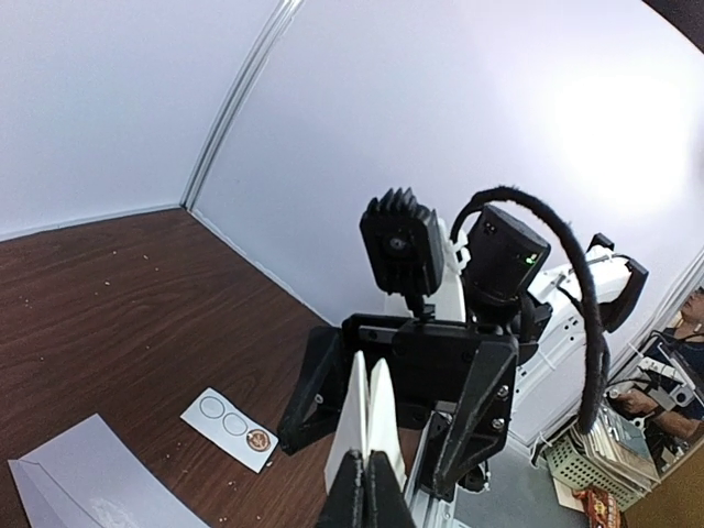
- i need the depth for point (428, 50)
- 62.5 centimeters
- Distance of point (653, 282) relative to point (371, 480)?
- 78.1 centimeters
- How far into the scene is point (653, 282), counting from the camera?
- 58.9 centimeters
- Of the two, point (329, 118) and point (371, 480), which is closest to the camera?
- point (371, 480)
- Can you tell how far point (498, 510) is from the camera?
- 51.6 centimeters
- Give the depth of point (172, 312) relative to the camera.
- 51.6 centimeters
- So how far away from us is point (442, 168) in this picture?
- 67.4 centimeters
